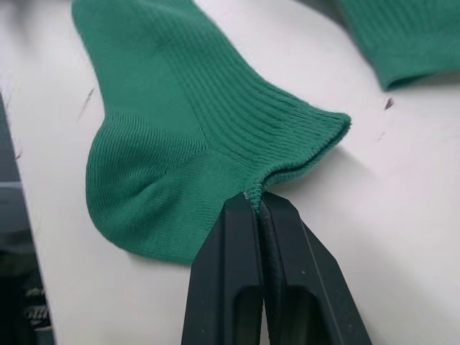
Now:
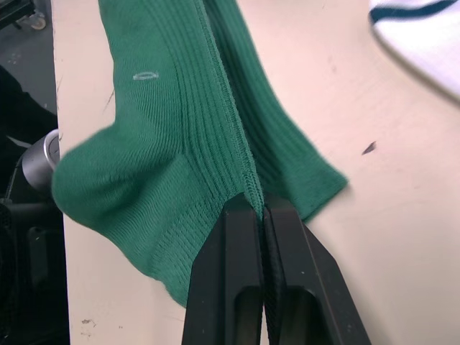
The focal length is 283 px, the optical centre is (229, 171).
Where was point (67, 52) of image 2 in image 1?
[15, 70]
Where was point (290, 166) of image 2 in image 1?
[330, 121]
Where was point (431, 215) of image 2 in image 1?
out of view
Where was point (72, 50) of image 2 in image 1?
[23, 68]
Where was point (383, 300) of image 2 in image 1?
out of view
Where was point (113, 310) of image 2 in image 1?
out of view
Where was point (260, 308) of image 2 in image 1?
on the gripper
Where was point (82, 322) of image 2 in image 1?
out of view
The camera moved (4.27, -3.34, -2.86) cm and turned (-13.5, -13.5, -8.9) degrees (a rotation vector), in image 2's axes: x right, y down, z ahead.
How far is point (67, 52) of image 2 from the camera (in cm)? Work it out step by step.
Match in image 1: (15, 70)
Lens distortion: small
With the camera's turn undone = (15, 70) rotated by (13.5, 13.5, 8.9) degrees = (108, -21)
Shift in y = -21 - 52 = -73 px
Pixels from centre = -21 - 171 = -192 px
Depth = (focal length * move down - pixels from centre * move ahead) / shift = (283 * (-3.34) - (-192) * (-2.86)) / (-73) = (-945.22 - 549.12) / (-73) = -1494.34 / (-73) = 20.5 cm
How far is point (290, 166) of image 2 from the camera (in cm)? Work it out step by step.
Match in image 1: (330, 121)
Lens distortion: small
With the camera's turn undone = (330, 121) rotated by (13.5, 13.5, 8.9) degrees = (439, 62)
Shift in x = 439 - 290 = 149 px
Pixels from centre = 439 - 229 = 210 px
Depth = (focal length * move right - pixels from centre * move ahead) / shift = (283 * 4.27 - 210 * (-2.86)) / 149 = (1208.41 - (-600.6)) / 149 = 1809.01 / 149 = 12.1 cm
